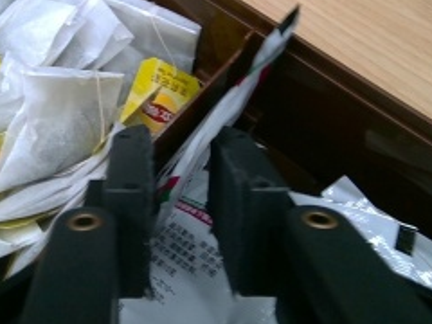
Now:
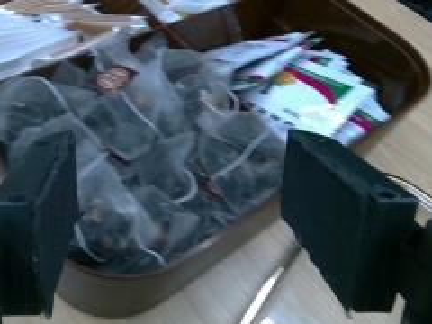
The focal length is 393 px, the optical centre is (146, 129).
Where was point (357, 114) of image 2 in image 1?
out of view
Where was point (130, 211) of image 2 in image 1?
out of view
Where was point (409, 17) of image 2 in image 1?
out of view
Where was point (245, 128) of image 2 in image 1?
out of view
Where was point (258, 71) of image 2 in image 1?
out of view
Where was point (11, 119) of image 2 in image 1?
out of view
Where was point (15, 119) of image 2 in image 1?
out of view
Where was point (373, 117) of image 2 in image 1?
out of view
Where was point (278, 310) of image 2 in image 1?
out of view
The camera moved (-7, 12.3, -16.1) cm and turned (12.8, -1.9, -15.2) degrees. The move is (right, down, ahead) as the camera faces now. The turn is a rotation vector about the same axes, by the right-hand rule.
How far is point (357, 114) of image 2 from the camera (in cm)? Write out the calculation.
In image 1: out of view, so can't triangulate
Depth ≈ 22.9 cm
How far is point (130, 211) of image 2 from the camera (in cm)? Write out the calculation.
In image 1: out of view, so can't triangulate
Depth ≈ 16.2 cm
